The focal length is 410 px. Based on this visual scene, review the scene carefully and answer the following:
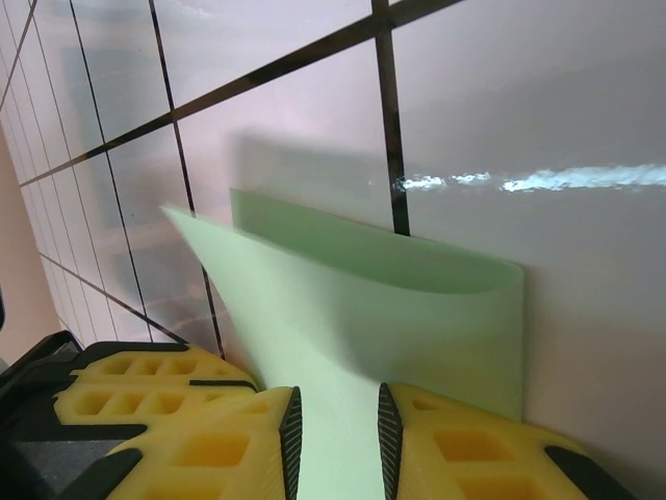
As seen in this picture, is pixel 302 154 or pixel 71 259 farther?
pixel 71 259

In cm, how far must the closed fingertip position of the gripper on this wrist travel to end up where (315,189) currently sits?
5.1

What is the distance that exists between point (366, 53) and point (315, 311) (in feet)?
0.203

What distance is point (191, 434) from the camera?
70mm

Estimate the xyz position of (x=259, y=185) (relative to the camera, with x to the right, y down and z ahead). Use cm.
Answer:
(-2.1, -1.9, 11.6)

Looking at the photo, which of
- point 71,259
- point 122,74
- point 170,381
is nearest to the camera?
point 170,381

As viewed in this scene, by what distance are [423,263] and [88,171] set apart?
0.259 m

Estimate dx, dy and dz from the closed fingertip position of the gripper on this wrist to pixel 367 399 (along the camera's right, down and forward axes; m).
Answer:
(0.007, 0.002, 0.009)

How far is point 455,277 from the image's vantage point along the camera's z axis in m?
0.075

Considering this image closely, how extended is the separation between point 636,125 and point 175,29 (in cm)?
13.2

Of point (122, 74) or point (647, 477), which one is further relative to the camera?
point (122, 74)

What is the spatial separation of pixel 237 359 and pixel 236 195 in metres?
0.067

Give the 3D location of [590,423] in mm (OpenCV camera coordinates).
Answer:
(40, 26, 63)

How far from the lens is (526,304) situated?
0.066 metres

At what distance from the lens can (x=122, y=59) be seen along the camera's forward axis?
17.2 centimetres

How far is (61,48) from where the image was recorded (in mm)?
239

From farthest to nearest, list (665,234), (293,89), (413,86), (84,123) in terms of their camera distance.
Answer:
(84,123)
(293,89)
(413,86)
(665,234)

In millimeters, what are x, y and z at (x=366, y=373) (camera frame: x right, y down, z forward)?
(8, 29, 99)

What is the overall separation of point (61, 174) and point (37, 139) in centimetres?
8.1

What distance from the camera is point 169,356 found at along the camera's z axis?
15.8 centimetres

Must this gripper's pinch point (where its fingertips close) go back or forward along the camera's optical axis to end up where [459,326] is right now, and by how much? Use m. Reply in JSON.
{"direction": "back", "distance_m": 0.017}

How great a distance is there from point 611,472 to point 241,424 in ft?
0.195

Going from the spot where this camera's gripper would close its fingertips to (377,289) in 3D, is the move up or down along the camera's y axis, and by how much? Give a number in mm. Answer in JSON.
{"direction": "up", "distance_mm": 27}

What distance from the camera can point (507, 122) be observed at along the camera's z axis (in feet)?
0.201

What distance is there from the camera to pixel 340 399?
111 mm

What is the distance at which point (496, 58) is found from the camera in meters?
0.060

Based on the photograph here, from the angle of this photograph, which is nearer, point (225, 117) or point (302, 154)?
point (302, 154)
